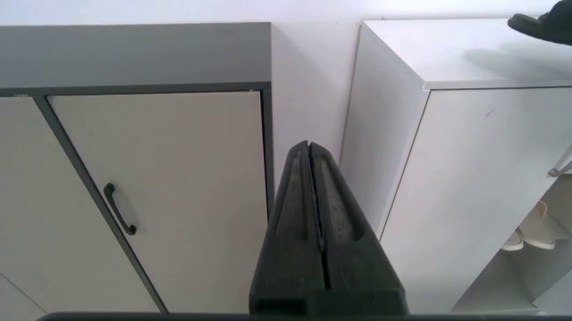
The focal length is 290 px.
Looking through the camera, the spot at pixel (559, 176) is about 42.5 centimeters away.
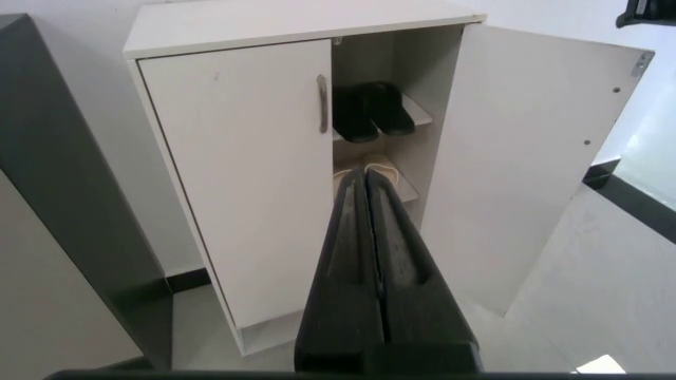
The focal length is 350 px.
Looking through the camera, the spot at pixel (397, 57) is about 78.9 centimeters away.
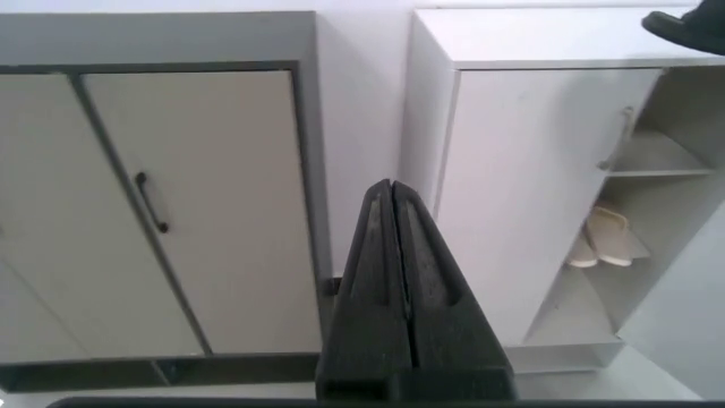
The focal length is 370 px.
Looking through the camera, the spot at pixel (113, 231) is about 58.5 centimeters away.
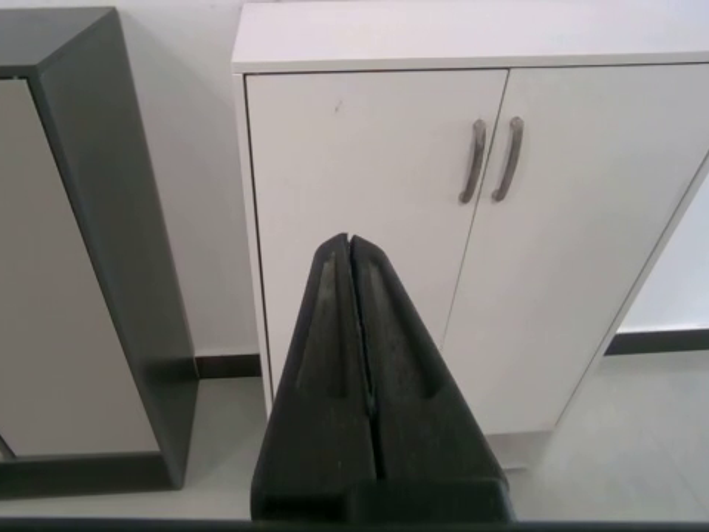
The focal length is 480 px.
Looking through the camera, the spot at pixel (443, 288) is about 64.2 centimeters away.
